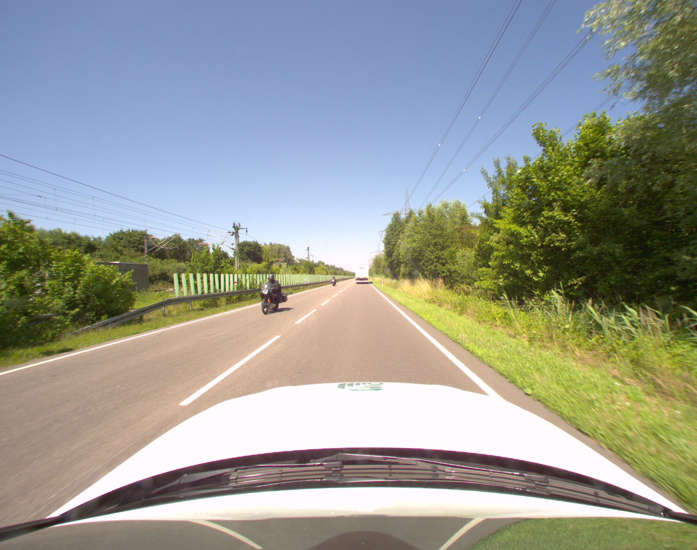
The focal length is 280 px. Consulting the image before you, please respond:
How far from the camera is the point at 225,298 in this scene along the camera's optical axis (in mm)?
23201

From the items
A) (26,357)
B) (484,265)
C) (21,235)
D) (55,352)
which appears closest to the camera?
(26,357)

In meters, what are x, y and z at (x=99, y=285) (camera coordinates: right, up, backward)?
(-9.28, -0.41, -10.92)

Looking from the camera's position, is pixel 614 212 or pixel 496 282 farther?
pixel 496 282

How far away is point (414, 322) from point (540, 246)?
5.25m

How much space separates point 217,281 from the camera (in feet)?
61.9

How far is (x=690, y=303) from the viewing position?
722 centimetres

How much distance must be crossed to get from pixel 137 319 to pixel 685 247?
17727 mm

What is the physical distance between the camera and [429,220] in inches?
1058

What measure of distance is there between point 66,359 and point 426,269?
24.5 metres

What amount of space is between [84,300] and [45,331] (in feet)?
7.06

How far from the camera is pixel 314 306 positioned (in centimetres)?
1474

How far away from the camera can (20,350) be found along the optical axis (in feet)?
21.0

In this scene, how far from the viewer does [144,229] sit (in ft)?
191

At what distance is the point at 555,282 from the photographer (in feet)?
32.7

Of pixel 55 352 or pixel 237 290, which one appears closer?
pixel 55 352

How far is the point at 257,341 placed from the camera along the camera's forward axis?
6967 millimetres

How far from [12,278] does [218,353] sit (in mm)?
7387

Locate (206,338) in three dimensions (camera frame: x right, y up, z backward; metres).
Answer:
(-3.63, -1.61, -7.42)

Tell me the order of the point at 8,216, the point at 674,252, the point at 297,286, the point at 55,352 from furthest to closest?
the point at 297,286
the point at 8,216
the point at 674,252
the point at 55,352

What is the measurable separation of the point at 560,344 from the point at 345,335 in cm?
484

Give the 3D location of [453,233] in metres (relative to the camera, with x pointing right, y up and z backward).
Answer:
(9.69, 3.77, -25.72)
